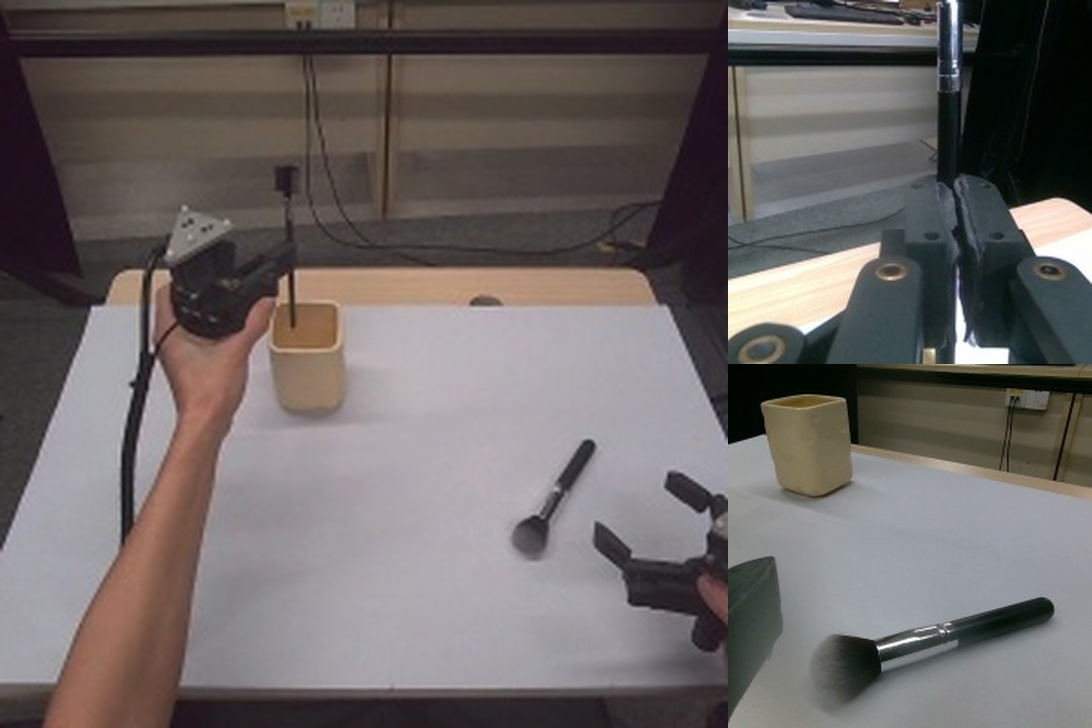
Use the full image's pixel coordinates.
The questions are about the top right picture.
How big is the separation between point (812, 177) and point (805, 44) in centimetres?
92.6

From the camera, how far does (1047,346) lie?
0.060 metres

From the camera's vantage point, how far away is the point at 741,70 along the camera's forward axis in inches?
49.37

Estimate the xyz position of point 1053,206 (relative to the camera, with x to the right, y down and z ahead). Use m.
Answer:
(0.224, 0.039, 0.620)

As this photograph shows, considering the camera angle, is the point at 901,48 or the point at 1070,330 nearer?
the point at 1070,330

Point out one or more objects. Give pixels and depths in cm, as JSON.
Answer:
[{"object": "thin black brush", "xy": [947, 102], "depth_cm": 10.8}]

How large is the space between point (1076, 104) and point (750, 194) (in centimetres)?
119.0

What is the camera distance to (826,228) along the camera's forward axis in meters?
1.577

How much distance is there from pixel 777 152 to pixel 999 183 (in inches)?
33.72

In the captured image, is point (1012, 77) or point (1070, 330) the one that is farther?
point (1012, 77)

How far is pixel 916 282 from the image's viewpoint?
6.9 centimetres

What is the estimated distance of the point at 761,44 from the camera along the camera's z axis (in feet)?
3.013

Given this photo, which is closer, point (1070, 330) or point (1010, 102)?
point (1070, 330)

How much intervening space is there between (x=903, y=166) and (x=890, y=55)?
41.08 inches

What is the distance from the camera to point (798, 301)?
0.383 meters

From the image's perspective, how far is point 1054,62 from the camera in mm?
1316

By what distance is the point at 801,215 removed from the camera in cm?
162.6

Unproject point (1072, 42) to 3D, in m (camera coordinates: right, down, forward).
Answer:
(0.512, -0.438, 1.239)
